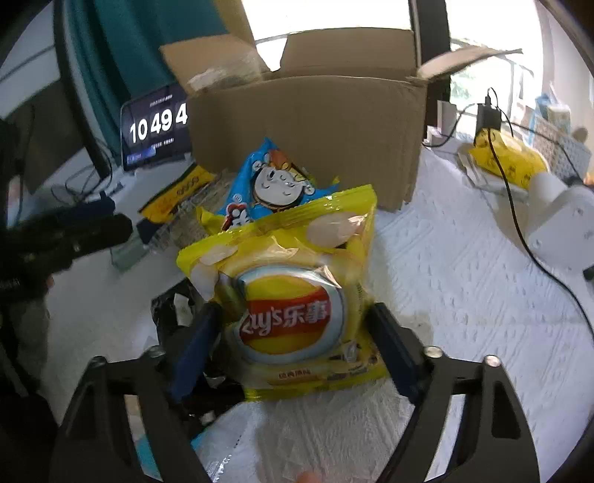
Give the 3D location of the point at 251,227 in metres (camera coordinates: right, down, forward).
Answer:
(-0.024, -0.009, 0.127)

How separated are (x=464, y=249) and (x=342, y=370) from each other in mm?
158

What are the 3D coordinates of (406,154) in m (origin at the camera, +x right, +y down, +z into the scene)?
(0.093, -0.073, 0.163)

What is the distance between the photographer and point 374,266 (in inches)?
6.81

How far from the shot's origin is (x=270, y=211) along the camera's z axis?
0.545 feet

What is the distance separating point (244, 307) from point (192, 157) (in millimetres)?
394

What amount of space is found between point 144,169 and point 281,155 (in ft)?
1.291

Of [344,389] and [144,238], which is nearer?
[344,389]

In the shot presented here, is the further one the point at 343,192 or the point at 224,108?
the point at 224,108

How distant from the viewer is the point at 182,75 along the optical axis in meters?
0.220

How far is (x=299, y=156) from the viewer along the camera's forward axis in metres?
0.206

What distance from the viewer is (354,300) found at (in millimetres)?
90

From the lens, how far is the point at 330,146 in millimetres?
187

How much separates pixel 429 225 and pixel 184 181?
28.9 centimetres

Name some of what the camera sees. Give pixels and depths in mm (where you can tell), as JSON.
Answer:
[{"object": "blue pack", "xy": [275, 182], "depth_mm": 171}, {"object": "open cardboard box", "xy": [308, 138], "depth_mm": 191}, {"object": "mesh basket", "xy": [564, 138]}, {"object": "yellow bag", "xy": [509, 160]}]

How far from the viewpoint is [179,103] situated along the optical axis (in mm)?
364

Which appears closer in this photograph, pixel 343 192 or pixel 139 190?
pixel 343 192

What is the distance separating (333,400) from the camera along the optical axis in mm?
111
